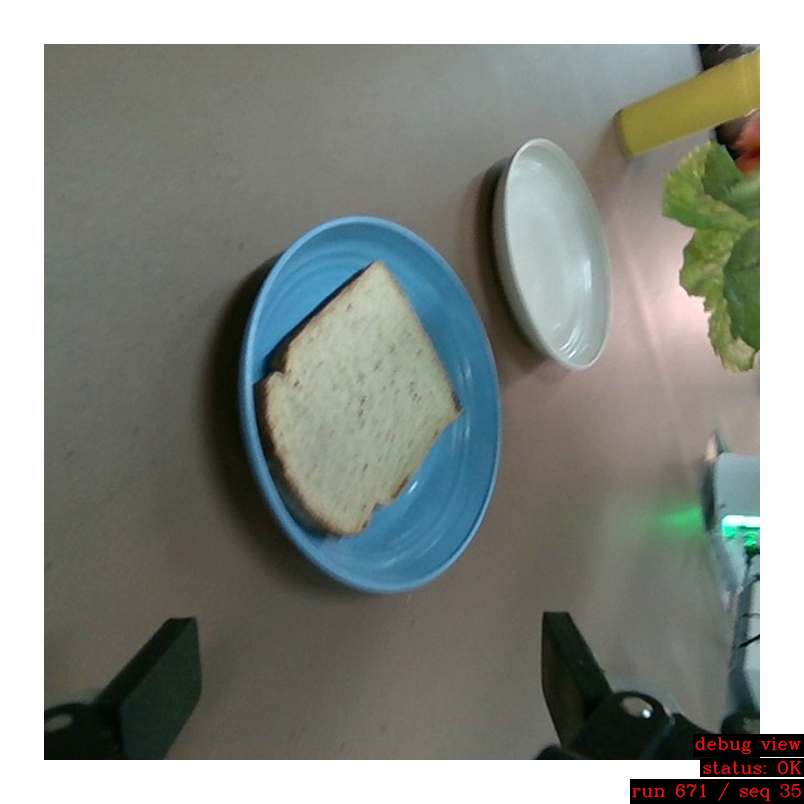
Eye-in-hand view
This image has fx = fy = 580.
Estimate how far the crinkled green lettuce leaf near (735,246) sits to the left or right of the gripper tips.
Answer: Maybe 26.5 cm right.
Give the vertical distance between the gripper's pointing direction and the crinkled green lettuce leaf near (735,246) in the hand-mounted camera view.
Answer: You need 16.4 cm up.
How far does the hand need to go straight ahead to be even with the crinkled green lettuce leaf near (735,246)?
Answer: Approx. 30.4 cm.
